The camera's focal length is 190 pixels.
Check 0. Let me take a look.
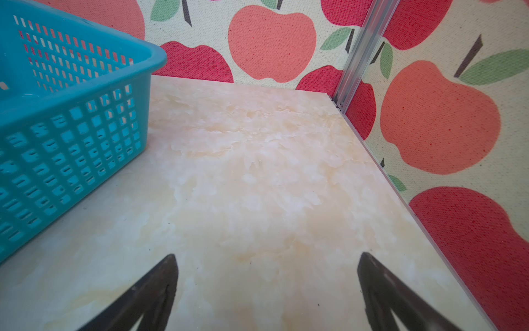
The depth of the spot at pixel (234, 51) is 38.1 cm.
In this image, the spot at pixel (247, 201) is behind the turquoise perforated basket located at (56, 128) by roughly 7.6 cm.
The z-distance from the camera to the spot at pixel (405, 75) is 31.5 cm.
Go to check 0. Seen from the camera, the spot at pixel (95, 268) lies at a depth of 14.8 cm.
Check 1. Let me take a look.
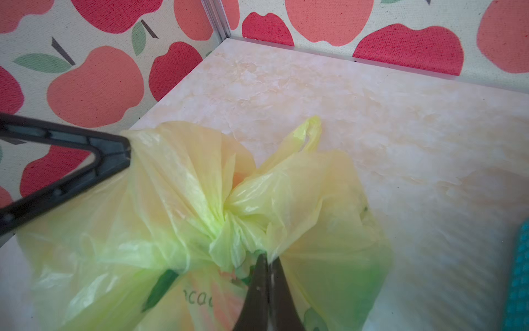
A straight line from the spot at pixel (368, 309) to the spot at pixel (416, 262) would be 6.9 cm long.
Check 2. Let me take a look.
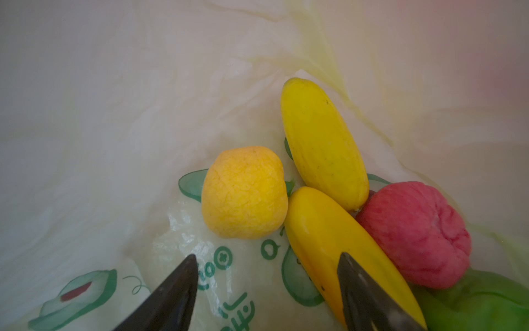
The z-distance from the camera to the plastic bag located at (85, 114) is 17.9 cm.
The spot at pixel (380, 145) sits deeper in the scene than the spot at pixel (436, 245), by 9.9 cm.
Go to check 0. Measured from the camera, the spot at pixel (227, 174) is 22.5 cm away.
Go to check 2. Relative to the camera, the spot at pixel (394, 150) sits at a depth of 21.6 cm.
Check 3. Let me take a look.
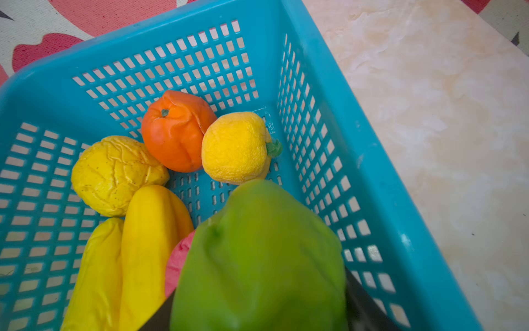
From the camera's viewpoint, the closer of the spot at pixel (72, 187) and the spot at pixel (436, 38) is the spot at pixel (72, 187).
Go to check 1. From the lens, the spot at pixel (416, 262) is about 19.9 cm away.
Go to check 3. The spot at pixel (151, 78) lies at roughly 18.8 cm from the camera.
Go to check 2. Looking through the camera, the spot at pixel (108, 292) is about 13.9 cm away.
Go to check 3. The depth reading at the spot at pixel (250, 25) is 16.1 cm.
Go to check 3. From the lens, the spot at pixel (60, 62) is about 16.6 cm away.
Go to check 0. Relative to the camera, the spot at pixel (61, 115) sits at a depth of 12.8 cm.
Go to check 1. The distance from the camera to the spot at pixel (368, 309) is 18.9 cm.
